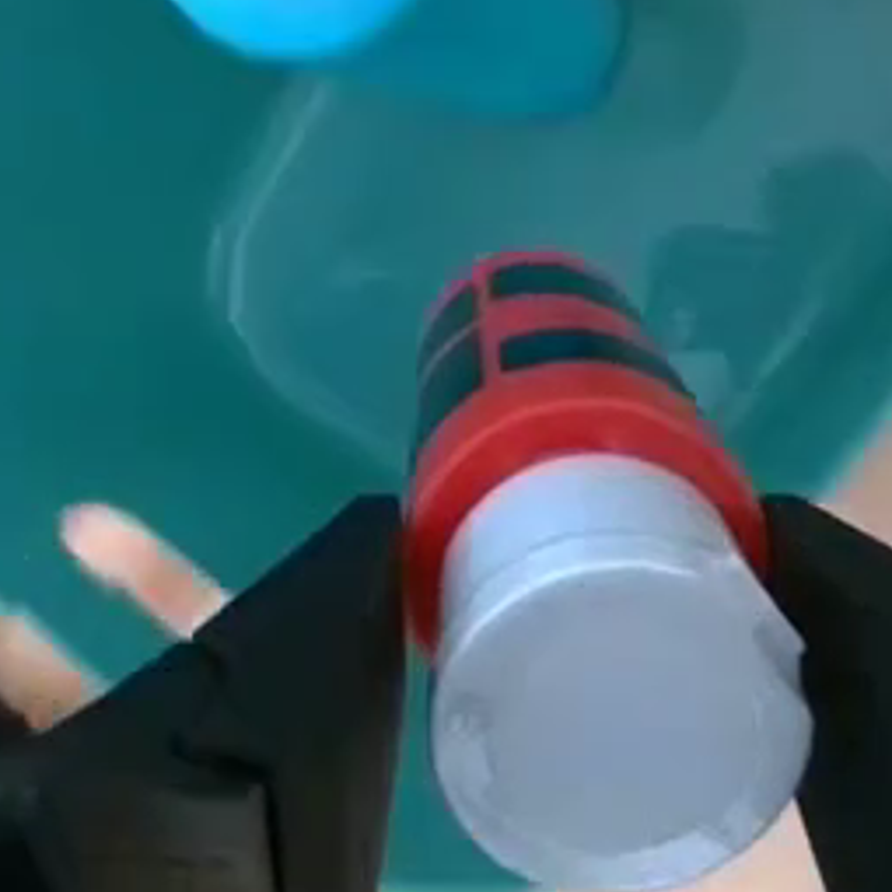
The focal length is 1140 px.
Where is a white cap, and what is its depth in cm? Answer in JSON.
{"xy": [624, 729], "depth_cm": 7.9}
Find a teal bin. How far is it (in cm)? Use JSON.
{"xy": [148, 229], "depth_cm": 29.0}
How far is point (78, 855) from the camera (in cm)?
4.0
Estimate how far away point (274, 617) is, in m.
0.079
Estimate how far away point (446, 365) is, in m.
0.127
